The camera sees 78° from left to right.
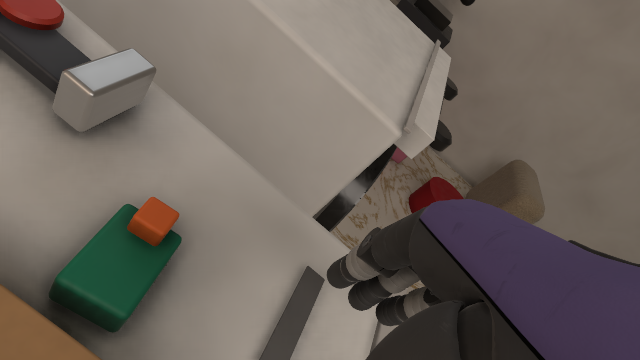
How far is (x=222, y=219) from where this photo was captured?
9.38 inches

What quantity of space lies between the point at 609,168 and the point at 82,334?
303.8cm

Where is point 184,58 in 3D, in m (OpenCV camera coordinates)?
(-0.234, -0.210, 0.682)

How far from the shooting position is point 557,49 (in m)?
2.265

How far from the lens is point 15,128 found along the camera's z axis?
195mm

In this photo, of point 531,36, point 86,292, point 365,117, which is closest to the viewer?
point 86,292

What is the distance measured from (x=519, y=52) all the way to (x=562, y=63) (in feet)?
0.804

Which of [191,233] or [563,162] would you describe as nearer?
[191,233]

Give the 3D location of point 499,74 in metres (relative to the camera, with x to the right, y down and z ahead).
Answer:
(1.107, -0.651, 2.431)

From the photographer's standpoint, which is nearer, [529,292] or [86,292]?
[529,292]

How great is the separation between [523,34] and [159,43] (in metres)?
2.246

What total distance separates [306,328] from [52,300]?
5.01 inches

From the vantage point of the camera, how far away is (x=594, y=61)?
2.237 metres

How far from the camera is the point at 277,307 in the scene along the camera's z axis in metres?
0.225

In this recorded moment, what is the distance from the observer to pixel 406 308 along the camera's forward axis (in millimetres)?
184

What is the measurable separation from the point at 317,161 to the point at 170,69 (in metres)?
0.309

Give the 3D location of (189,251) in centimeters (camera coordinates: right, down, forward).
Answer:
(-7.0, 3.9, 21.3)

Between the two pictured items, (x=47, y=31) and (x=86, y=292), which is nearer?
(x=86, y=292)

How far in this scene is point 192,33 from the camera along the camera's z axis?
65.3cm

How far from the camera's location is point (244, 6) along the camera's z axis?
0.601 meters

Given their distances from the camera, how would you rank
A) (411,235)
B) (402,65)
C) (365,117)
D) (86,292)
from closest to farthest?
(411,235), (86,292), (365,117), (402,65)

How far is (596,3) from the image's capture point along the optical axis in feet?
6.896

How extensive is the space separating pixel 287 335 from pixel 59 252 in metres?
0.118
